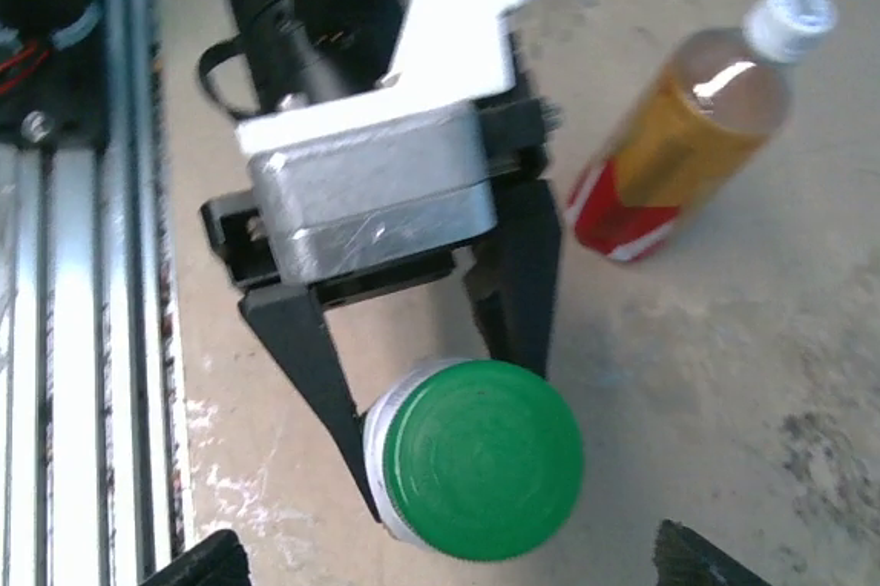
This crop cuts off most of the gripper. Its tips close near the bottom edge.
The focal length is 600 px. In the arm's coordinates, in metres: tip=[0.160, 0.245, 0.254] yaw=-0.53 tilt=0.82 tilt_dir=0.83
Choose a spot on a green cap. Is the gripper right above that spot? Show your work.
Green cap: at (480, 457)
Spot straight below the gripper: (431, 557)
Gap right in the image ≈ 0.008 m
Gap up in the image ≈ 0.018 m
Image right, in the arm's axes = (cos(yaw), sin(yaw)) = (cos(-0.53), sin(-0.53)) = (0.863, -0.506)
Image up, in the arm's axes = (-sin(yaw), cos(yaw)) = (0.506, 0.863)
Move = gap right × image right + gap up × image up = 0.008 × (0.863, -0.506) + 0.018 × (0.506, 0.863) = (0.016, 0.011) m
Goal = tip + move = (0.160, 0.245) + (0.016, 0.011) = (0.176, 0.256) m
Distance to move = √(0.016² + 0.011²) = 0.019 m
Lined up (within 0.02 m)? 0.019 < 0.02, so yes
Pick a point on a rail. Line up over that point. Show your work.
Rail: at (74, 296)
Spot straight below the gripper: (431, 557)
Gap right in the image ≈ -0.167 m
Gap up in the image ≈ 0.139 m
Image right, in the arm's axes = (cos(yaw), sin(yaw)) = (cos(-0.53), sin(-0.53)) = (0.863, -0.506)
Image up, in the arm's axes = (-sin(yaw), cos(yaw)) = (0.506, 0.863)
Move = gap right × image right + gap up × image up = -0.167 × (0.863, -0.506) + 0.139 × (0.506, 0.863) = (-0.074, 0.204) m
Goal = tip + move = (0.160, 0.245) + (-0.074, 0.204) = (0.086, 0.449) m
Distance to move = √((-0.074)² + 0.204²) = 0.217 m
Lined up already (within 0.02 m)? 0.217 ≥ 0.02, so no
